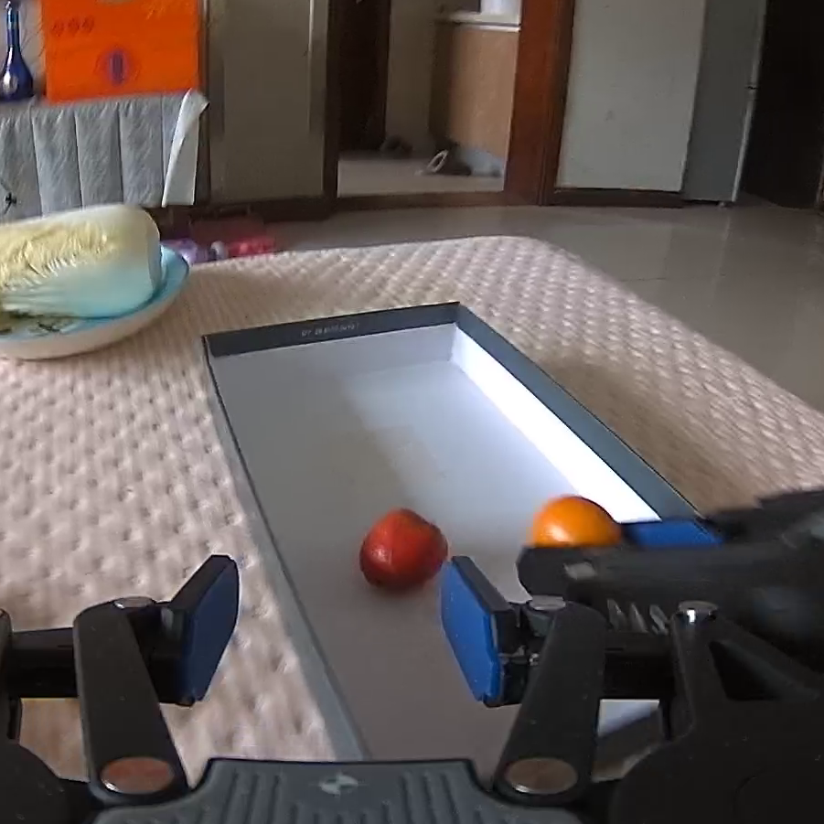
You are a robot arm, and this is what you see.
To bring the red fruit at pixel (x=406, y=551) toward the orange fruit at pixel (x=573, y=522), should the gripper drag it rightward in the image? yes
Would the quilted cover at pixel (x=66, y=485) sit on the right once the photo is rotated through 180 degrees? yes
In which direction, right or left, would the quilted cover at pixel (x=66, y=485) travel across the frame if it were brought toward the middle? right
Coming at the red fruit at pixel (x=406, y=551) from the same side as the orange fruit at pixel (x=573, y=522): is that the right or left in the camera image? right
